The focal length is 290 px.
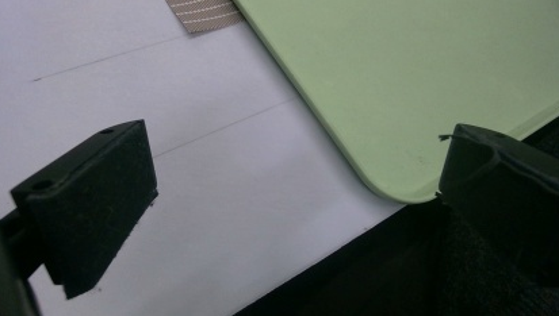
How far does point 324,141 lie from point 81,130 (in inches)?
6.33

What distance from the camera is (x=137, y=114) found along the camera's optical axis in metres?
0.198

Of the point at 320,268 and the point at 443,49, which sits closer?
the point at 320,268

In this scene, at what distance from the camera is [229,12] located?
25.2 cm

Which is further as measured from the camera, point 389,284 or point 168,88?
point 168,88

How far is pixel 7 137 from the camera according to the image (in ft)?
0.585

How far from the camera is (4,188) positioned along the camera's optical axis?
165 mm

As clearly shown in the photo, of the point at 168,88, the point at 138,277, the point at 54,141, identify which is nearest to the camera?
the point at 138,277

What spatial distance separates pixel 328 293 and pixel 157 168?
0.128m

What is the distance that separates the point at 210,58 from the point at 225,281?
0.532 feet

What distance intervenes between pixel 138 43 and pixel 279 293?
0.206 metres

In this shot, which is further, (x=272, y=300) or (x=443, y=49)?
(x=443, y=49)

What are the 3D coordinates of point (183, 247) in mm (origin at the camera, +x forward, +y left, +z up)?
(165, 54, -51)

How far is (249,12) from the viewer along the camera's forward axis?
24.5 centimetres

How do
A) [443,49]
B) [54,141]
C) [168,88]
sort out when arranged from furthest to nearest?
[443,49], [168,88], [54,141]

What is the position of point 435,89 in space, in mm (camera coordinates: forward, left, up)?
(241, -128, 56)

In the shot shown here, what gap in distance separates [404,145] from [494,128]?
83 millimetres

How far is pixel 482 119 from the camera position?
0.768ft

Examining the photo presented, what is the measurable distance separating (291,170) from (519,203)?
0.139 metres

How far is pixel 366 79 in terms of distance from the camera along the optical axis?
0.236 m

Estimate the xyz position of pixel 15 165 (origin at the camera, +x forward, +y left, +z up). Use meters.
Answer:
(0.171, 0.156, -0.004)

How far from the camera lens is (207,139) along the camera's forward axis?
0.647ft

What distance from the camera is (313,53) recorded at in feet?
0.789
